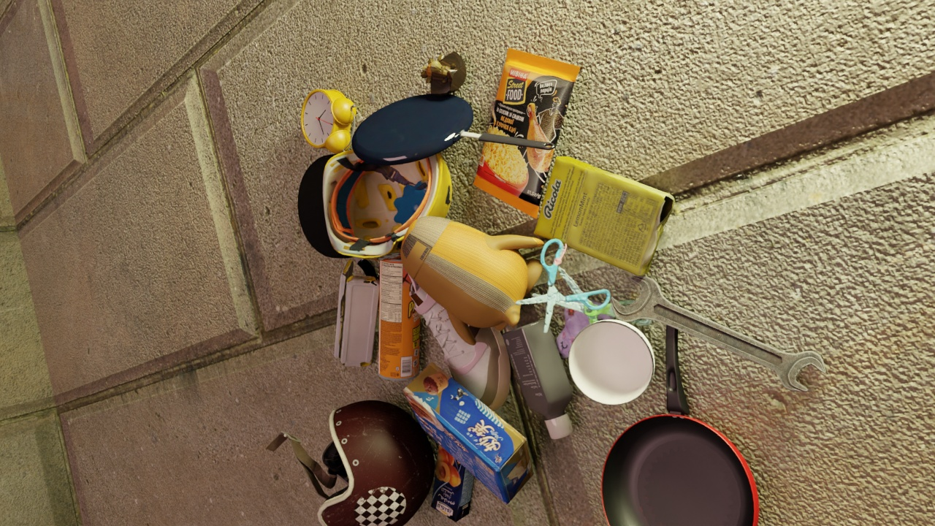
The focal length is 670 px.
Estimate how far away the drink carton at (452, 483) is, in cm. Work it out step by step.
Opposite edges: (439, 446), (456, 521)
Actual size across the view ≈ 13.5 cm
Size in pixels = √((456 − 439)² + (521 − 446)²) = 77 px
Distance = focal length × actual size / size in pixels = 670 × 13.5 / 77 = 117.5 cm
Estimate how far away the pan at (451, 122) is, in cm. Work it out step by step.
Opposite edges: (363, 162), (553, 144)
Actual size across the view ≈ 28.8 cm
Size in pixels = √((553 − 363)² + (162 − 144)²) = 191 px
Distance = focal length × actual size / size in pixels = 670 × 28.8 / 191 = 101.0 cm
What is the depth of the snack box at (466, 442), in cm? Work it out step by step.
Opposite edges: (412, 381), (526, 481)
Actual size across the view ≈ 24.3 cm
Size in pixels = √((526 − 412)² + (481 − 381)²) = 152 px
Distance = focal length × actual size / size in pixels = 670 × 24.3 / 152 = 107.1 cm
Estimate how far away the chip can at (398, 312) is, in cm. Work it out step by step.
Opposite edges: (399, 258), (397, 379)
Actual size across the view ≈ 21.5 cm
Size in pixels = √((399 − 397)² + (379 − 258)²) = 121 px
Distance = focal length × actual size / size in pixels = 670 × 21.5 / 121 = 119.0 cm
